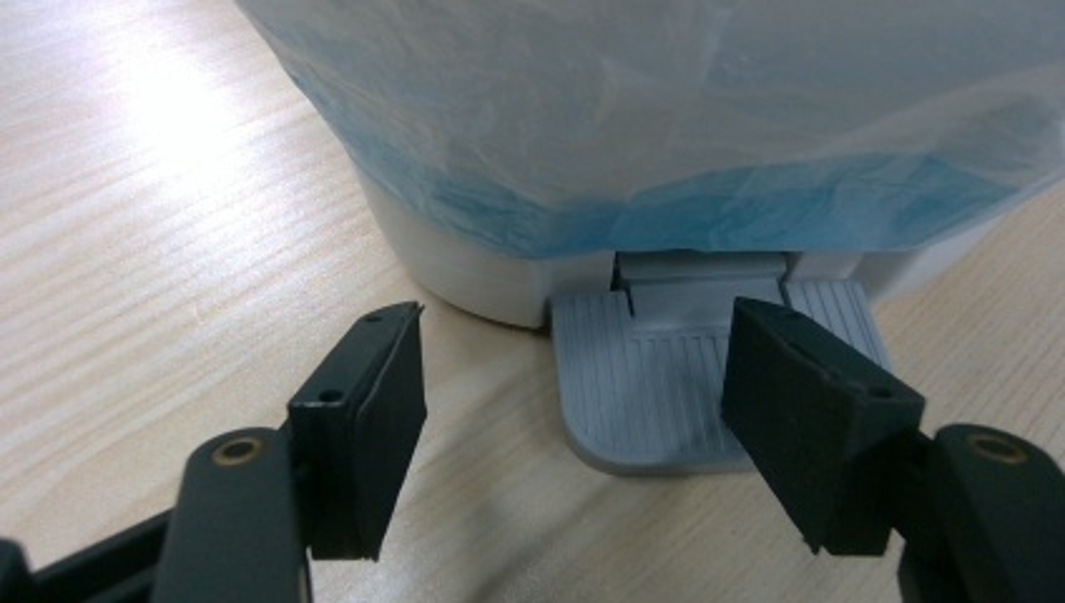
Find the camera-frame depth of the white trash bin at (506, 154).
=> 7.5 centimeters
